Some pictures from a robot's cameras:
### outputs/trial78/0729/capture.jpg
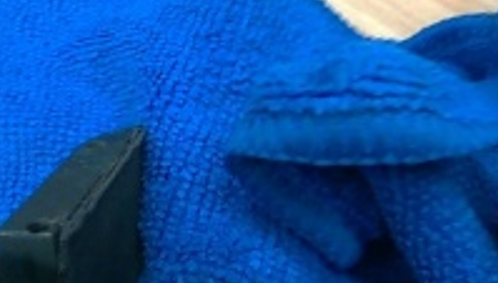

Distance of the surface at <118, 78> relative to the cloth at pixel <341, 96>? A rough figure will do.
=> Around 5 cm.
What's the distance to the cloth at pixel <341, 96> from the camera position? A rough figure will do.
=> Around 9 cm.
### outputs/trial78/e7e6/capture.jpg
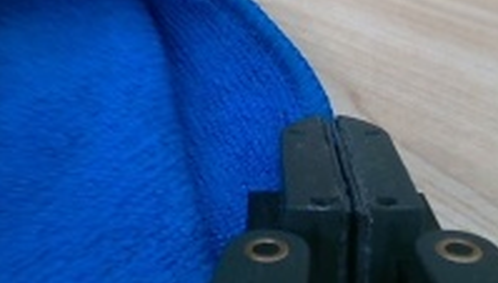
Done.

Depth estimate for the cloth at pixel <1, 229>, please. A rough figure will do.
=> Around 11 cm.
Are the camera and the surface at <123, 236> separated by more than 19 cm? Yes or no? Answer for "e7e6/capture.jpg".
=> No.
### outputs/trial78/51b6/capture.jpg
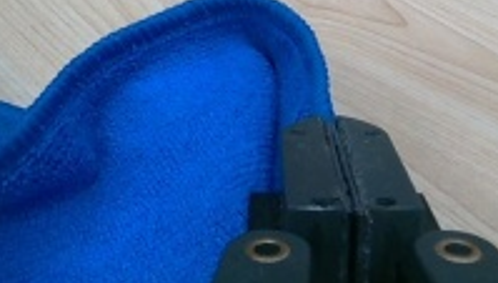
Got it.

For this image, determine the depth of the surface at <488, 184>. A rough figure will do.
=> Around 17 cm.
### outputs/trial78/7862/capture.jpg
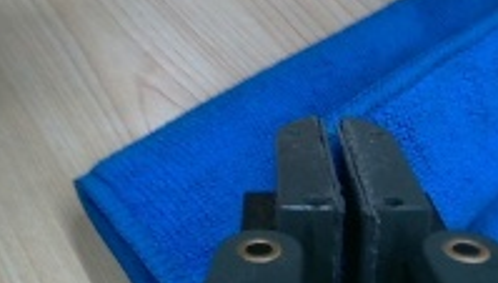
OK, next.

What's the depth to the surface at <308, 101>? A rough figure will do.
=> Around 20 cm.
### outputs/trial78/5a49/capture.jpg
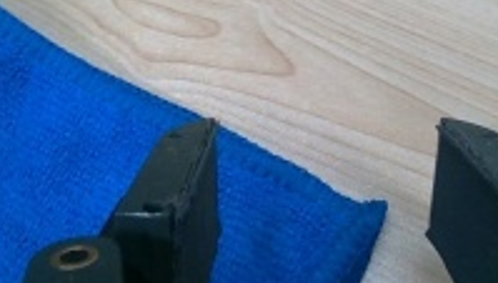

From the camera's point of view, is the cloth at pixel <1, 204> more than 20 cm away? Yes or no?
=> No.
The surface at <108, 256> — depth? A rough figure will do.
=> Around 7 cm.
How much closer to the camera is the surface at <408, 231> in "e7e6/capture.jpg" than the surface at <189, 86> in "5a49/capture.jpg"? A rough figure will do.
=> 7 cm.
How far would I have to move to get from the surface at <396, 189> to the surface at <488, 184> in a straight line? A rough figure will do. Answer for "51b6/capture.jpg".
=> Around 11 cm.
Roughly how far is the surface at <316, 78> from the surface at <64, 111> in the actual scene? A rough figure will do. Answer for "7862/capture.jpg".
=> Around 9 cm.
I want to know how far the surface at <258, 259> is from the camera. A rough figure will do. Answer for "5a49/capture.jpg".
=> Around 10 cm.
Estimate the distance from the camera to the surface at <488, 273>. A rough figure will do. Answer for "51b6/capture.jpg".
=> Around 6 cm.
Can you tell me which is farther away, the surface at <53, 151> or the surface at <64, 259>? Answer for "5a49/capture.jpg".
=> The surface at <53, 151>.
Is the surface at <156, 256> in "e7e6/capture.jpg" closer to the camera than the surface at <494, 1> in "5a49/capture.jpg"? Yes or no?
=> Yes.
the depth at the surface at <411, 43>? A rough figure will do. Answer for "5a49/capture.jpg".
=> Around 14 cm.
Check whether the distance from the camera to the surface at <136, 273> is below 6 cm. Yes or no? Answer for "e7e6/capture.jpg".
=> No.
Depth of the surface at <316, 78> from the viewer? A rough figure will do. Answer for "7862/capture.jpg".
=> Around 20 cm.
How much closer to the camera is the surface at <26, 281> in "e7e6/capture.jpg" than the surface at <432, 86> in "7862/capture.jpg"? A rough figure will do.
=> 6 cm.
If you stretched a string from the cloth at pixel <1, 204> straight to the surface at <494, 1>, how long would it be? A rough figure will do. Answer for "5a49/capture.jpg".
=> Around 14 cm.
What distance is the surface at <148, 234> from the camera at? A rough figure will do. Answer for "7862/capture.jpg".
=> Around 17 cm.
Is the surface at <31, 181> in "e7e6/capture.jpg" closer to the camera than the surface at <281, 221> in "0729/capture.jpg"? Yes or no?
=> No.
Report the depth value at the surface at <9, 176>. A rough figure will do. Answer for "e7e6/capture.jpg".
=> Around 12 cm.
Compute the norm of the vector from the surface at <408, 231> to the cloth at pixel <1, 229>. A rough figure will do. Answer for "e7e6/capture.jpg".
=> Around 8 cm.
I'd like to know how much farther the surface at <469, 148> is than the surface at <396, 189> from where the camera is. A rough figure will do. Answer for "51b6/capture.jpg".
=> Around 10 cm.
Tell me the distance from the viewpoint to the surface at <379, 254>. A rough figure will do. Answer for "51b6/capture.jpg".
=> Around 8 cm.
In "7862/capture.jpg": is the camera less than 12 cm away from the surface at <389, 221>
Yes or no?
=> Yes.
